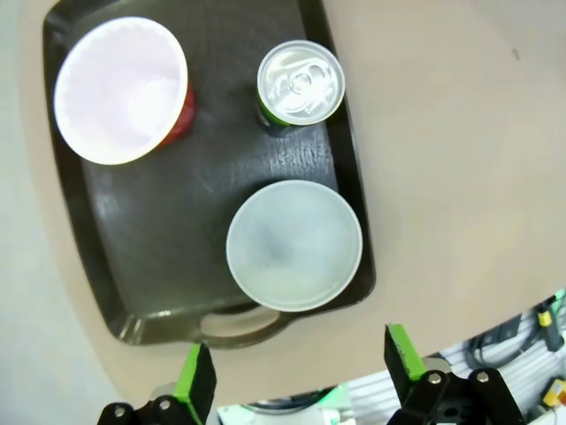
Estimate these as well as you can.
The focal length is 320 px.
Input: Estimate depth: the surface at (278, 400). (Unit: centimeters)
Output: 47.2 cm.
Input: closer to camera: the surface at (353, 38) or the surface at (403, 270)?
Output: The surface at (353, 38).
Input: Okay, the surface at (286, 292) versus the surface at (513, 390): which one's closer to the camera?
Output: The surface at (286, 292).
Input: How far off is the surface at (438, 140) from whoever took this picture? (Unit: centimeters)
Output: 30.5 cm.
